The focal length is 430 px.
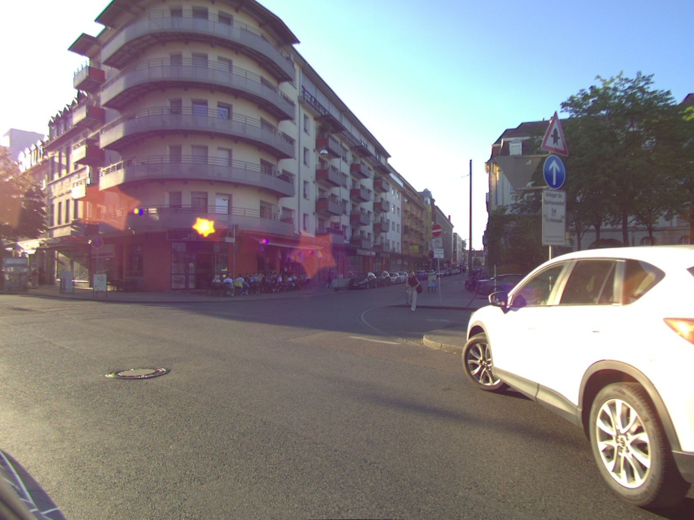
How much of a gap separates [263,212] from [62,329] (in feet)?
73.7

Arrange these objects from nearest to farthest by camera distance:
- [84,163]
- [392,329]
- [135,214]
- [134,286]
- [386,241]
[392,329] < [135,214] < [134,286] < [84,163] < [386,241]

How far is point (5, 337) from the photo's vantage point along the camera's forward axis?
9397mm

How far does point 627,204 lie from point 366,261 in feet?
112

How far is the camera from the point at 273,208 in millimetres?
32015

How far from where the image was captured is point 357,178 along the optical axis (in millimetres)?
50671

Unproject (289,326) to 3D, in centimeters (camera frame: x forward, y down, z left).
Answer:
(1235, 185, 162)

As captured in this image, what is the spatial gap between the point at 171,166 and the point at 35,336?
17.8 metres

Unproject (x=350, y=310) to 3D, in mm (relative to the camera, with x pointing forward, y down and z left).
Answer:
(18244, 2064, -136)

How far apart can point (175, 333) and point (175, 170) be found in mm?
17554

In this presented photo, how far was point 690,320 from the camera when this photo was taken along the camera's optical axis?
236 cm

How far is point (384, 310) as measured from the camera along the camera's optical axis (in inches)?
725

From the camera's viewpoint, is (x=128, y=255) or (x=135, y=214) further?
(x=128, y=255)

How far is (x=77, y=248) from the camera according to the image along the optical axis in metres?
34.6

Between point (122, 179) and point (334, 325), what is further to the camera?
point (122, 179)

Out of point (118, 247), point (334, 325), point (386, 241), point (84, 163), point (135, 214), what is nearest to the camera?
point (334, 325)

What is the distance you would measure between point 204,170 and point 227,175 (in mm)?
1320

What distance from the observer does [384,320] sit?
14.5 meters

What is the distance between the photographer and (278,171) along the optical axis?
32.4 metres

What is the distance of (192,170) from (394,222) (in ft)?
164

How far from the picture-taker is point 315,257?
1578 inches

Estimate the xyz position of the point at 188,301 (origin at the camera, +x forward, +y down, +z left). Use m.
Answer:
(22.32, 2.07, 8.09)

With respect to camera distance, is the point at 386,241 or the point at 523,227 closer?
the point at 523,227
